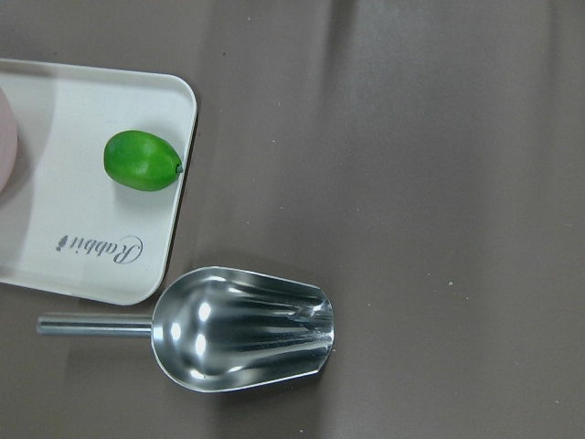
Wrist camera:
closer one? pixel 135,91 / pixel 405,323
pixel 405,323
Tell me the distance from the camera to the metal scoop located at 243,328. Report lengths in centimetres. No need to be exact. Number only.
36
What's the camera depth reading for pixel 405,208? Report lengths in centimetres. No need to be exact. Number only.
37
